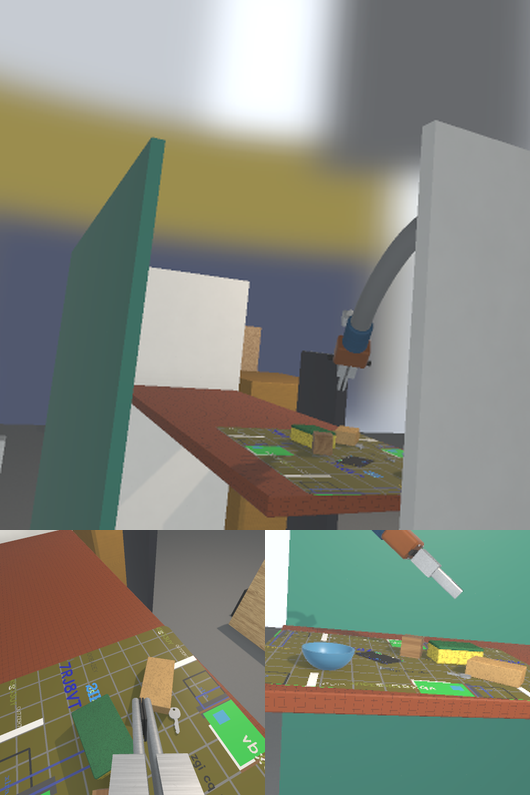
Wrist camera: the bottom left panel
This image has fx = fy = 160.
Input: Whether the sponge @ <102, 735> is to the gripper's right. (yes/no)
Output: No.
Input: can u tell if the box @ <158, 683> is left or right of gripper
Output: Right.
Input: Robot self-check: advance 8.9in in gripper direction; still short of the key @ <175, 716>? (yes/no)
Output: No.
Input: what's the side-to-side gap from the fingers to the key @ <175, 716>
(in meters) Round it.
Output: Right by 0.07m.
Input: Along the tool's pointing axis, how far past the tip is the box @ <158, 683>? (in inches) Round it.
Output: Around 5in.
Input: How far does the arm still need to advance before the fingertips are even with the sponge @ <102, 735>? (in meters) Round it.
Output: Around 0.06m.
